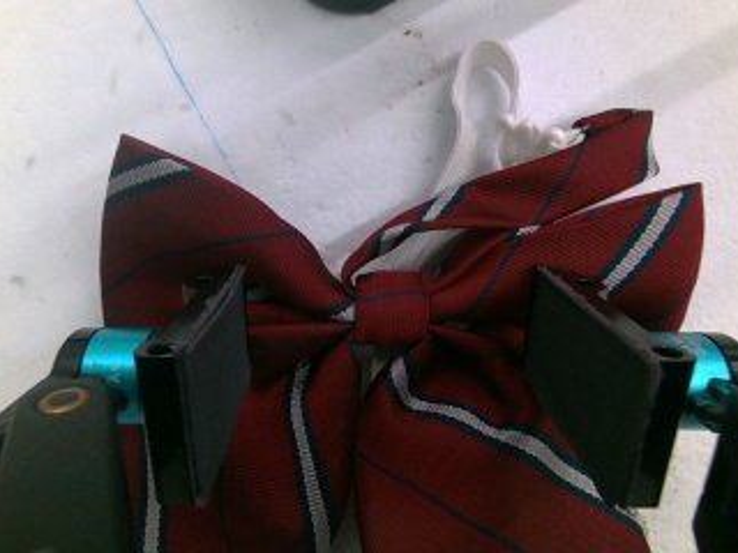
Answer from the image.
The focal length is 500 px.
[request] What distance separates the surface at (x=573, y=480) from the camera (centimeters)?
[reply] about 8.8 centimeters
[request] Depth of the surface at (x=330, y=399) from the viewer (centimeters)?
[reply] about 9.1 centimeters
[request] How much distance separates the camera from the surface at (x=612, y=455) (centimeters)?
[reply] about 7.0 centimeters
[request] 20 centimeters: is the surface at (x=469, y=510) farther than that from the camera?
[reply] no
